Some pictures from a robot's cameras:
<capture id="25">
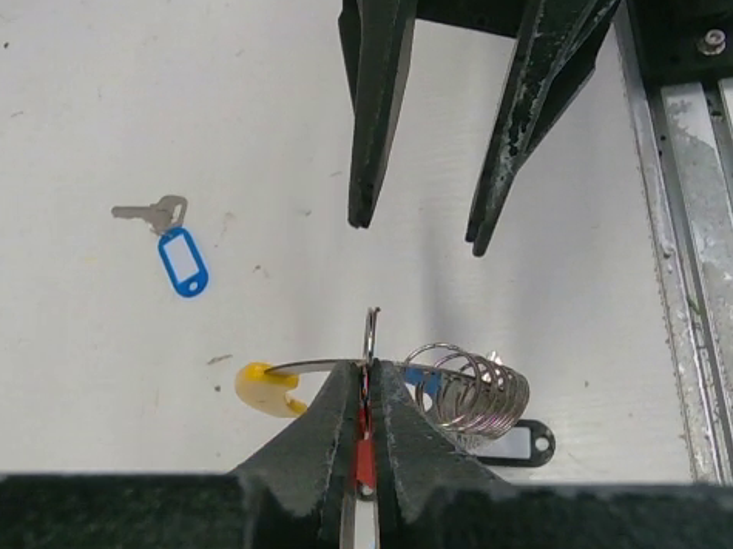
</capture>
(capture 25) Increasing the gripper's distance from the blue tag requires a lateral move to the right.
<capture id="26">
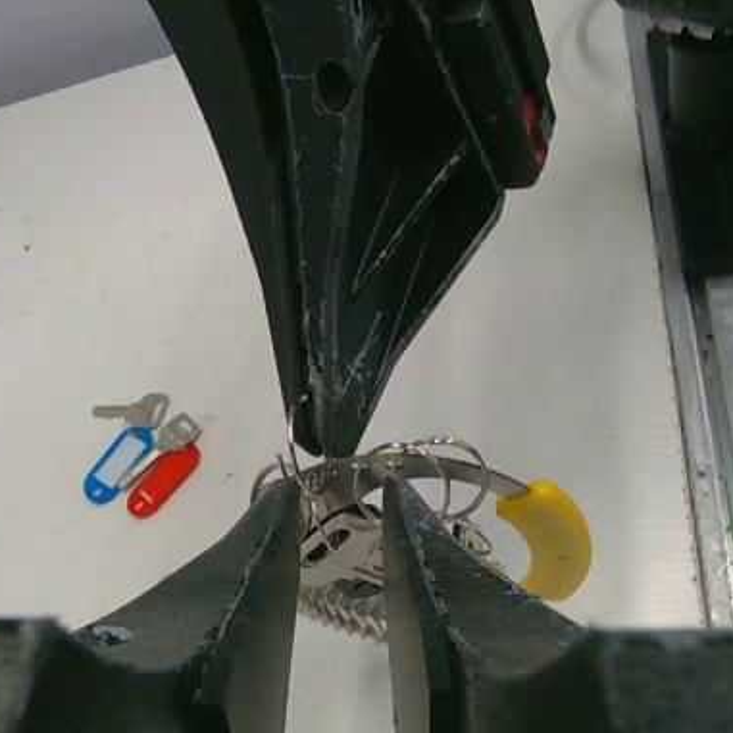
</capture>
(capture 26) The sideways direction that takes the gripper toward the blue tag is left.
